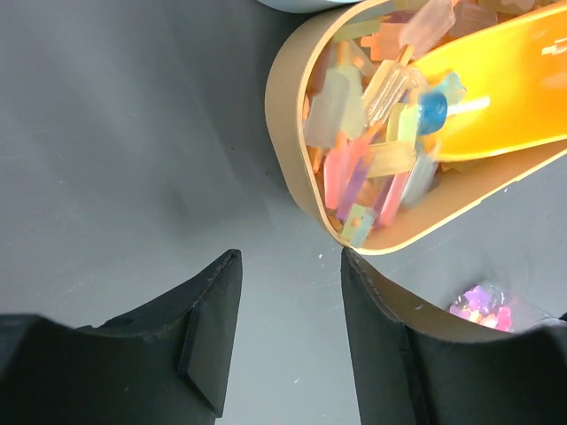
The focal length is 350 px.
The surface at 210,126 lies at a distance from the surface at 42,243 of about 82 millimetres.
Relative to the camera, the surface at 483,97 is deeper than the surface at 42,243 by 31 millimetres.
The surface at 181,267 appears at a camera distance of 165 millimetres.
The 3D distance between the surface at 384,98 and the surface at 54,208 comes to 139 millimetres.
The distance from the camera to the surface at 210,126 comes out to 146 millimetres.
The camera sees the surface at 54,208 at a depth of 134 millimetres.
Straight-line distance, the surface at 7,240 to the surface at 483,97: 217 millimetres.
